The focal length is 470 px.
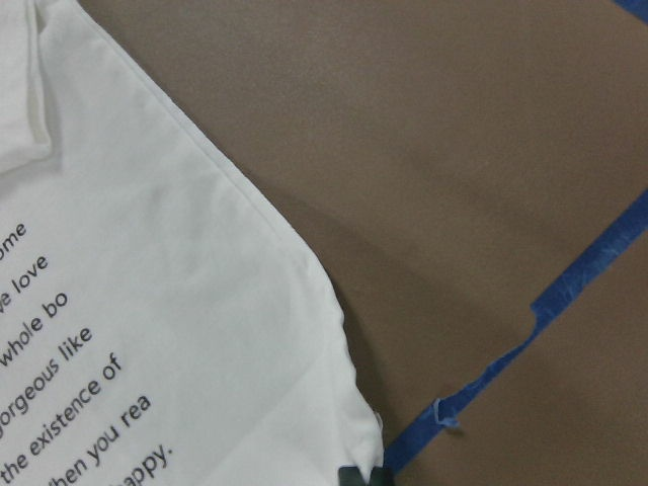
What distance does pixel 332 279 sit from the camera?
8.04 inches

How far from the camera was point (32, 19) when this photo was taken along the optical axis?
0.821 feet

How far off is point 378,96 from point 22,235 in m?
0.19

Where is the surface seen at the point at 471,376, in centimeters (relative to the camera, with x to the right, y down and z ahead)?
(5.8, 5.4, 18.7)

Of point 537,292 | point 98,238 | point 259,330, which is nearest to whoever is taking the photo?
point 537,292

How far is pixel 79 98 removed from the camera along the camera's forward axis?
241mm

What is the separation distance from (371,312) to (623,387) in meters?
0.10

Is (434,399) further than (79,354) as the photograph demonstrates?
No

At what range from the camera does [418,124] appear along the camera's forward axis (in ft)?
0.67

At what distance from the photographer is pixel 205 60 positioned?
23.1 cm

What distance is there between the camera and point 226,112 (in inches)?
8.86

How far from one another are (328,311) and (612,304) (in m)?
0.11

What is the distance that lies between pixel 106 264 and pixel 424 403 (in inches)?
6.33

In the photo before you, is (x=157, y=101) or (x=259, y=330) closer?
(x=259, y=330)

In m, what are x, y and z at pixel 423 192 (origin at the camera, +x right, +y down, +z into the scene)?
(0.042, -0.021, 0.199)

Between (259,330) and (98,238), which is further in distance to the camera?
(98,238)

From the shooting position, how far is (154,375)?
216 mm

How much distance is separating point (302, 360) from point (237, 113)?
0.390 ft

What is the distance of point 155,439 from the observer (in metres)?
0.21

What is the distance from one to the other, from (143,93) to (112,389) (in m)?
0.14

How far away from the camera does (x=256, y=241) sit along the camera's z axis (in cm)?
21.2

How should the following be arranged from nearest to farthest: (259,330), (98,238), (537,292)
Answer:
(537,292) → (259,330) → (98,238)

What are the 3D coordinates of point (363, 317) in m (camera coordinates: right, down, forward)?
(0.016, 0.032, 0.199)
